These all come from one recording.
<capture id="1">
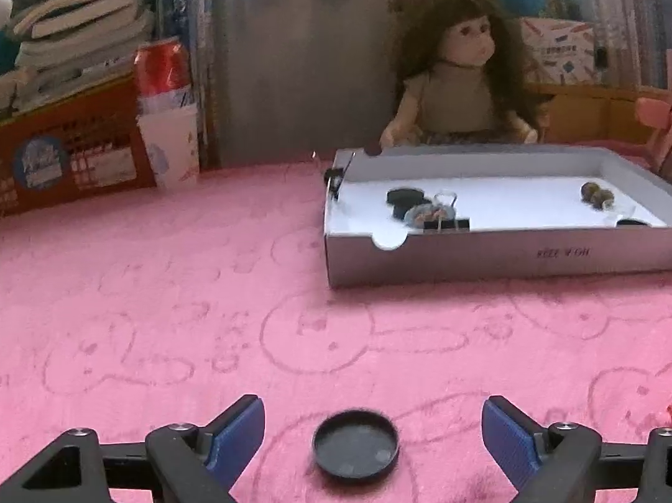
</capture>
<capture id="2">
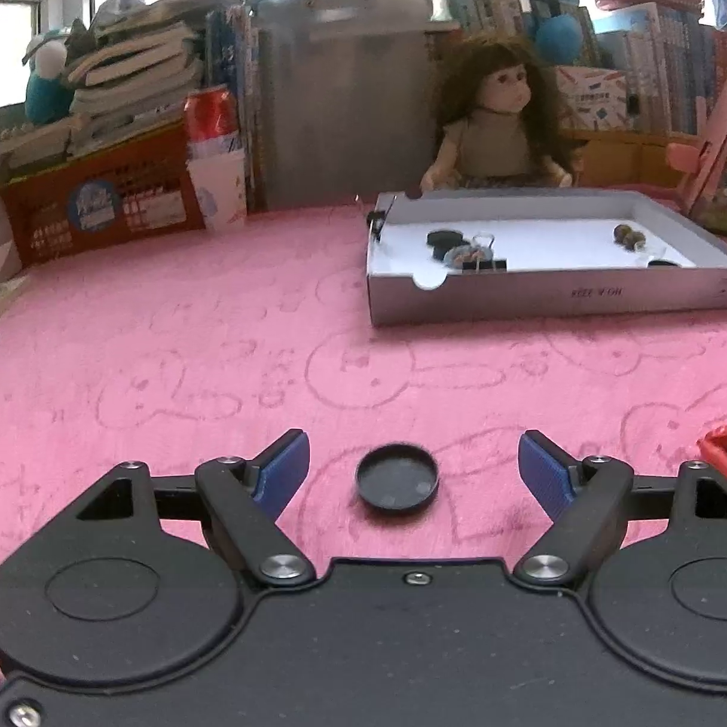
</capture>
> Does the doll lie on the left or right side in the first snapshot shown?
Right.
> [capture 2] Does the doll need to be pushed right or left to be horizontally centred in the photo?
Left.
